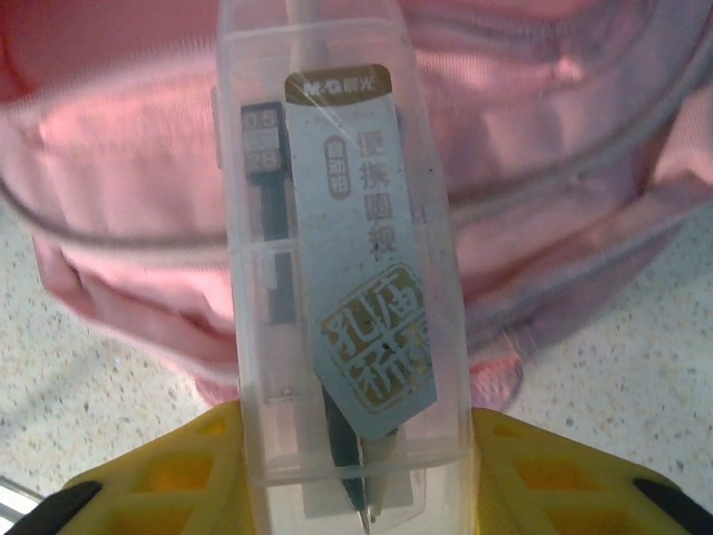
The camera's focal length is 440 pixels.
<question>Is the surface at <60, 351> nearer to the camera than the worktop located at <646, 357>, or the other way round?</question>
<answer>It looks like the worktop located at <646, 357> is nearer.</answer>
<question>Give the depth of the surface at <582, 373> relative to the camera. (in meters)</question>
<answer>Roughly 0.209 m from the viewpoint.</answer>
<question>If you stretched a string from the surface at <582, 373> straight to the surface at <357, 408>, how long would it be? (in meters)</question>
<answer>Estimated: 0.168 m.</answer>
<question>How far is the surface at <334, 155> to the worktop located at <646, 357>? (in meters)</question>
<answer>Somewhere around 0.192 m.</answer>
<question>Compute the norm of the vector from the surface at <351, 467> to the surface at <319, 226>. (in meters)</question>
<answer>Roughly 0.047 m.</answer>
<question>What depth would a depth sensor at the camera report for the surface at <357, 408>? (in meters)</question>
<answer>Somewhere near 0.082 m.</answer>
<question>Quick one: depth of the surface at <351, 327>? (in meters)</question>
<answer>The surface at <351, 327> sits about 0.084 m away.</answer>
